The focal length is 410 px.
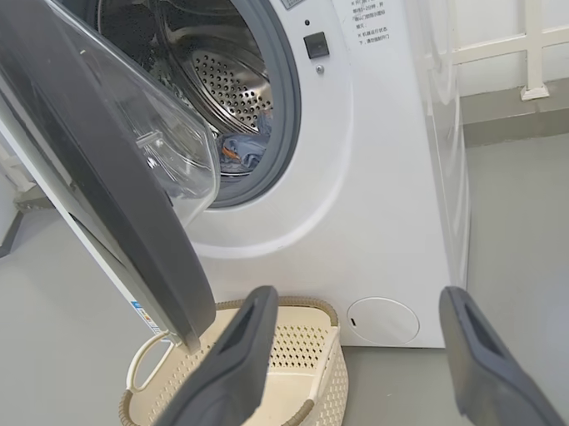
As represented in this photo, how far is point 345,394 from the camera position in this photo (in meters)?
0.52

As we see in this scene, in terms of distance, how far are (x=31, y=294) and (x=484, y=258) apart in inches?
45.94

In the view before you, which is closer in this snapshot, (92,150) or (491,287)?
(92,150)

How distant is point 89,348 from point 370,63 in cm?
82.6

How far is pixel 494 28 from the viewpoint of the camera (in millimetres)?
943

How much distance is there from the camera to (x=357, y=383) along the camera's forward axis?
1.861ft

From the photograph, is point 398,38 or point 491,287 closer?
point 398,38

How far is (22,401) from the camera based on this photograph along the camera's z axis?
2.720ft

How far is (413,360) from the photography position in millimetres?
564

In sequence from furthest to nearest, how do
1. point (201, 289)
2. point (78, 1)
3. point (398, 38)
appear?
point (78, 1)
point (398, 38)
point (201, 289)

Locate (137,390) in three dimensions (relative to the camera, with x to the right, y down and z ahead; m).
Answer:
(-0.192, 0.236, 0.559)

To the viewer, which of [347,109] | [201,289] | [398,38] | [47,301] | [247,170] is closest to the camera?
[201,289]

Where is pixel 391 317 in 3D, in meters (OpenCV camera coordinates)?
(0.147, 0.144, 0.542)

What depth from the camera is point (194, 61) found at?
0.74 m

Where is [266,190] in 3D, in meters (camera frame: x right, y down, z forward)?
(-0.022, -0.028, 0.531)

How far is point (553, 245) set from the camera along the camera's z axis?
65.6 cm

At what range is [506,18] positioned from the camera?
3.025 feet

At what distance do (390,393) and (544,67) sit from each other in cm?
92.8

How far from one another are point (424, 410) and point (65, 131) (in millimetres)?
495

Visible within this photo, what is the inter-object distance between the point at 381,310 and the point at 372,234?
129 millimetres

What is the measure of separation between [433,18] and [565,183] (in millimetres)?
559

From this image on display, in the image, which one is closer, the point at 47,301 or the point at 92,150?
the point at 92,150

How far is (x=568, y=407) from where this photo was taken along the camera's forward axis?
421 millimetres
